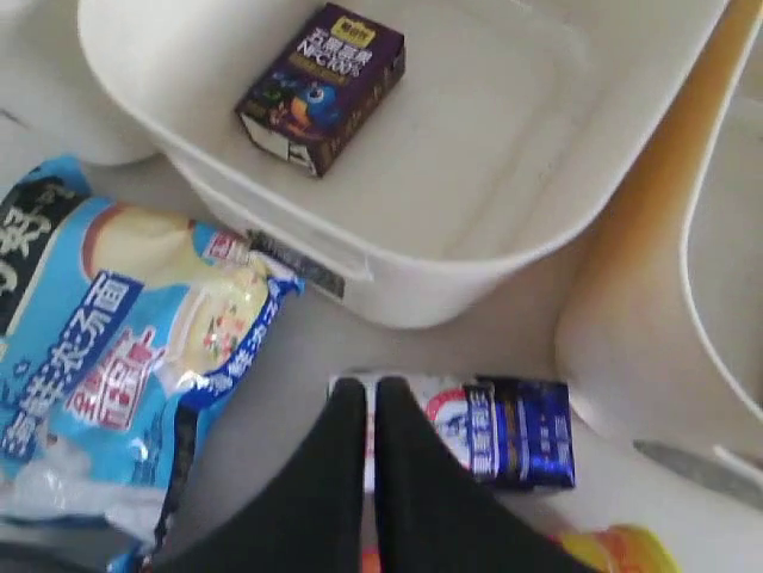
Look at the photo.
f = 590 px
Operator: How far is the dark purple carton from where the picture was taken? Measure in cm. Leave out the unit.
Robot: 30.4
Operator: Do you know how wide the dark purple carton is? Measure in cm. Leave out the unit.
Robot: 5.5
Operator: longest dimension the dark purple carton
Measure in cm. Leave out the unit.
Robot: 9.1
